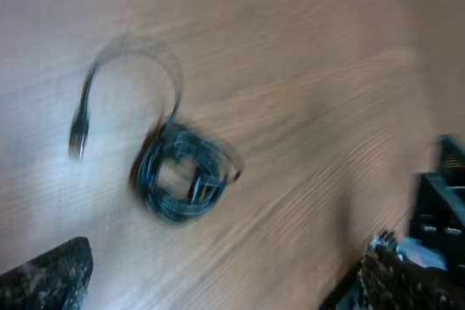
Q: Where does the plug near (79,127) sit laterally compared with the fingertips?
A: 15.1 cm to the left
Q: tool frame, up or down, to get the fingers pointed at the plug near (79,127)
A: down
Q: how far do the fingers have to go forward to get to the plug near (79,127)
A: 19.1 cm
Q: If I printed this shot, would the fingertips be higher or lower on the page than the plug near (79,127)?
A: lower
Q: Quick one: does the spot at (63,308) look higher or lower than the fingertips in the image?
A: lower
